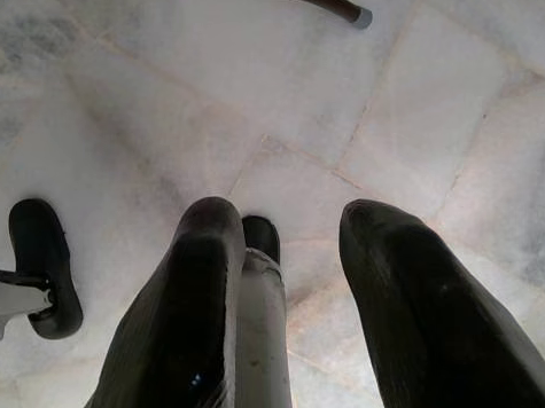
(1) distance from camera to the spot at pixel <493, 163>?
Solution: 65 cm.
(2) Measure how far the spot at pixel <453, 59> and the spot at pixel <170, 117> are from each other.
Solution: 40 cm.
(3) Distance, the spot at pixel <154, 55> to the spot at pixel <472, 259>?
Solution: 53 cm.
(4) How far do you reckon the spot at pixel <36, 158> is from the spot at pixel <542, 237>?
Solution: 72 cm.
(5) Give me the range from the camera to the spot at pixel <154, 55>.
Solution: 65 cm.
